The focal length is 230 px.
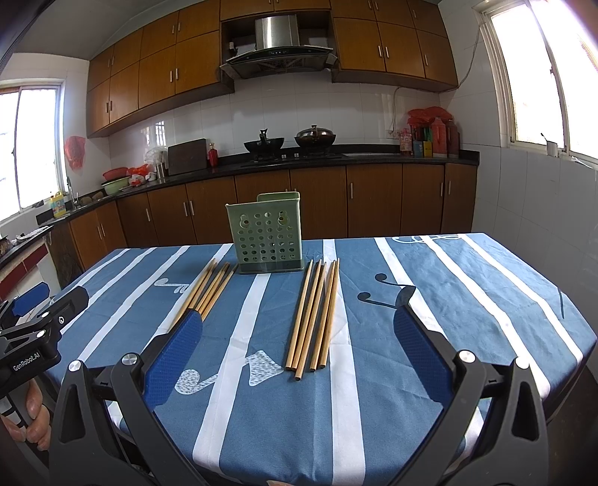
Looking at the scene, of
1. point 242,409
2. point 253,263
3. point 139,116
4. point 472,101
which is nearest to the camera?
point 242,409

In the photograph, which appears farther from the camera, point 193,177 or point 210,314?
point 193,177

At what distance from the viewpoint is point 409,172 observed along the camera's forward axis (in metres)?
1.424

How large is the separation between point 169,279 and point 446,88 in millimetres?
2378

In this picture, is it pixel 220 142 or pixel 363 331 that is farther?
pixel 220 142

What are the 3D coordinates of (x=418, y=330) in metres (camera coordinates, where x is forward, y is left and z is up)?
(0.083, -0.050, -0.037)

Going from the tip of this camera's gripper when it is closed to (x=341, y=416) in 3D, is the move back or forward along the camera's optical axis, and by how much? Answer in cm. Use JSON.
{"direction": "forward", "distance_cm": 4.2}

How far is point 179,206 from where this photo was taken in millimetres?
1509

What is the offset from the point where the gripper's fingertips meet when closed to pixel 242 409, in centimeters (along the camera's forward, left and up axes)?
(5.3, 5.8, -13.1)

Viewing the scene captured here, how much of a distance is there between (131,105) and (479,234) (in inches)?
96.49

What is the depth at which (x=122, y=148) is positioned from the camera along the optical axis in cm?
181.4

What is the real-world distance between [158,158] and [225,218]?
108.3 centimetres

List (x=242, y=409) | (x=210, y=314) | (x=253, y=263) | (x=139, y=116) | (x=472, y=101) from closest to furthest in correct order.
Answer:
(x=242, y=409) → (x=210, y=314) → (x=253, y=263) → (x=472, y=101) → (x=139, y=116)

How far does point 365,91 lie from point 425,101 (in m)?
0.626

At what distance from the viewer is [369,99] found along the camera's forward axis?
1701 millimetres

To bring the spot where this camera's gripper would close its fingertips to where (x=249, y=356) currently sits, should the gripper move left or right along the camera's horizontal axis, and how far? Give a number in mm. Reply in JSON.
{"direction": "left", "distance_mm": 61}

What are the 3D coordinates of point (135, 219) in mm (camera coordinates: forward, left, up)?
(1540, 1341, 191)

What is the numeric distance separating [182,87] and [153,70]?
406 mm

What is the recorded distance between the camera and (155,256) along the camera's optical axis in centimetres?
53.9

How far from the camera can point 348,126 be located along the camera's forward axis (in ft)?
5.930

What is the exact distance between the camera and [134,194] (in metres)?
1.462

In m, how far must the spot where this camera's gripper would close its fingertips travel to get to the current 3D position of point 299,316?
0.189

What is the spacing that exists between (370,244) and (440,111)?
73.91 inches

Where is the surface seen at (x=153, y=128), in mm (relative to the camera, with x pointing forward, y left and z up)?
(1766, 1463, 1148)

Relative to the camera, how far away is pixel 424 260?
0.432 m

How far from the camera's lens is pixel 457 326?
249mm

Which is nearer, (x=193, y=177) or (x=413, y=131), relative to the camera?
(x=193, y=177)
